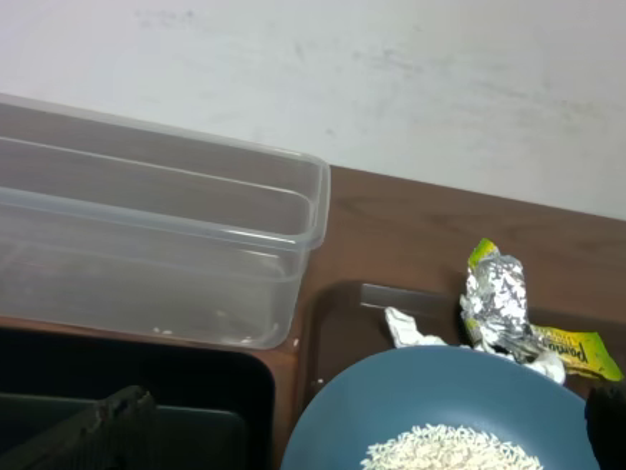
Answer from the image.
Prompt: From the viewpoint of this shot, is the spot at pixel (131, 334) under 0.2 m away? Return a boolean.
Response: false

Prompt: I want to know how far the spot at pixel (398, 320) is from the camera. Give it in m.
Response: 0.349 m

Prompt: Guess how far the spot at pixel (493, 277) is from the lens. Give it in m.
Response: 0.359 m

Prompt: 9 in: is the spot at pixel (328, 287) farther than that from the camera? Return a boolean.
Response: true

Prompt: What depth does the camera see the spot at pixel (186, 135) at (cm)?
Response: 37.7 cm

